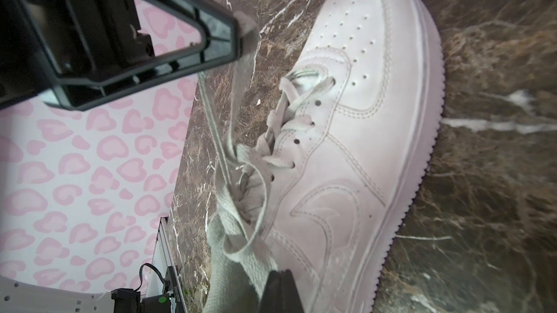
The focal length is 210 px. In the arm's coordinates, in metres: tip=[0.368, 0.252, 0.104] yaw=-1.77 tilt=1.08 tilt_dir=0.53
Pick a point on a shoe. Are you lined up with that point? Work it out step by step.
Shoe: pixel (310, 214)
Spot straight below the gripper: (342, 267)
Gap right in the picture: about -0.003 m
Gap up in the picture: about 0.028 m
Picture right, in the arm's axes = (cos(yaw), sin(yaw)) = (cos(-1.77), sin(-1.77)) = (-0.198, -0.980)
Picture up, in the arm's axes = (-sin(yaw), cos(yaw)) = (0.980, -0.198)
Move = gap right * picture right + gap up * picture up = -0.003 * (-0.198, -0.980) + 0.028 * (0.980, -0.198) = (0.028, -0.003) m
Target = tip + move = (0.368, 0.252) + (0.028, -0.003) = (0.396, 0.249) m
Distance to move = sqrt(0.028^2 + (-0.003)^2) = 0.028 m
Lined up (within 0.02 m)? 0.028 >= 0.02, so no
